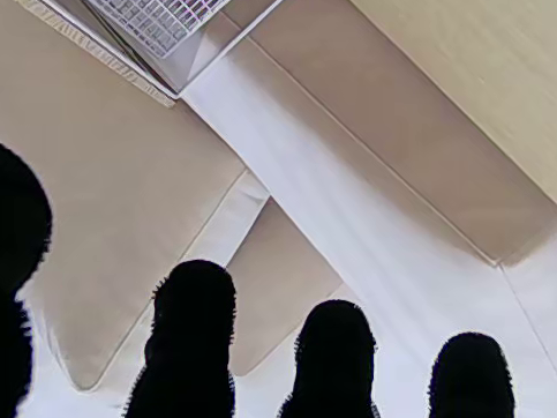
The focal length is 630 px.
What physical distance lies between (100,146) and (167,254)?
11.4cm

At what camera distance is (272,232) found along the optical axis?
1.786 feet

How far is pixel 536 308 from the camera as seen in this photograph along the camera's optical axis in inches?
19.50

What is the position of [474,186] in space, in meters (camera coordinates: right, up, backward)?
(0.153, 0.019, -0.499)

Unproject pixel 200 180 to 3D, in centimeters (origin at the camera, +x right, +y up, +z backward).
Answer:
(-6.8, 2.5, -54.2)

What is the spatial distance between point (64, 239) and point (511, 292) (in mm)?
368

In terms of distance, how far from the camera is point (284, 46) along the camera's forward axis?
0.516m

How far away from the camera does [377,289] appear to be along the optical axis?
505mm

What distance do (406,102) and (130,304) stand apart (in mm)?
280

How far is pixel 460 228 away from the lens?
0.501m

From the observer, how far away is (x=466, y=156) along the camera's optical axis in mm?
499

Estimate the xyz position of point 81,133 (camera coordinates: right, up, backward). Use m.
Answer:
(-0.175, 0.068, -0.550)

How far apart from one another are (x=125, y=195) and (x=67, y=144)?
2.77 inches

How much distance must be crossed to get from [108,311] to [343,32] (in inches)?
11.79

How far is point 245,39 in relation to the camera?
20.41 inches

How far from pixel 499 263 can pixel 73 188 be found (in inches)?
14.09

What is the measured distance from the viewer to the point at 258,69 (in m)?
0.519

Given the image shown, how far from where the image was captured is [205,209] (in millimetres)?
538
